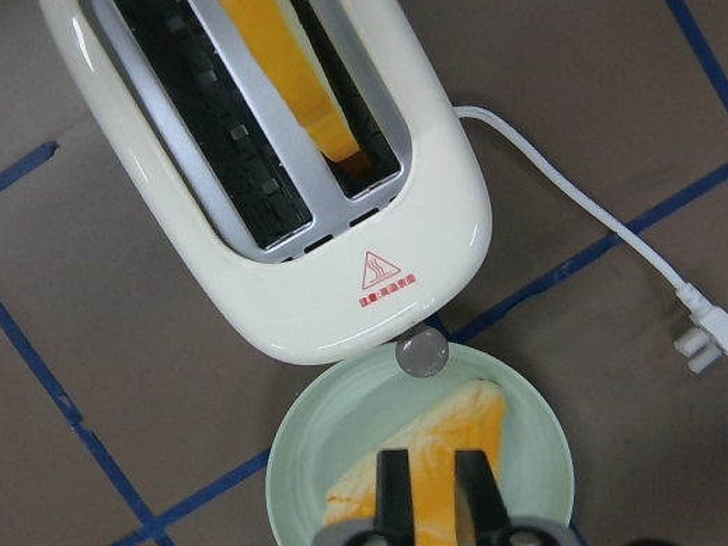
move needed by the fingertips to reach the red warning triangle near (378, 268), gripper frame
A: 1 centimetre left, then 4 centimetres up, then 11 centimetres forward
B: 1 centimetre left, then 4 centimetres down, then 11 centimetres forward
A: 1 centimetre left, then 4 centimetres up, then 11 centimetres forward
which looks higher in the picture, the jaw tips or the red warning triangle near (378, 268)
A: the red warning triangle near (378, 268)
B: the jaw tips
A: the red warning triangle near (378, 268)
